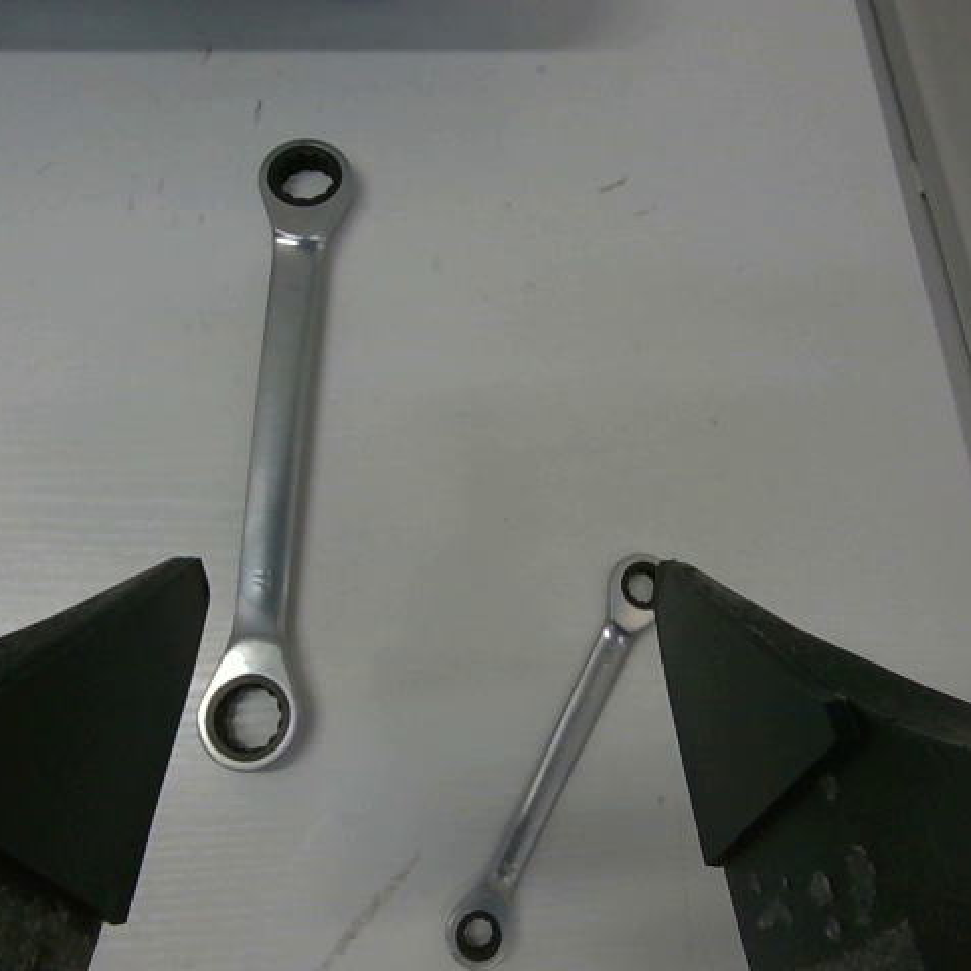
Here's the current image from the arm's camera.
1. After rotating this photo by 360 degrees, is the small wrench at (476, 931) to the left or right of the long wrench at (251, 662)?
right
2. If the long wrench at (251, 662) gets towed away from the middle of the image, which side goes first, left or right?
left
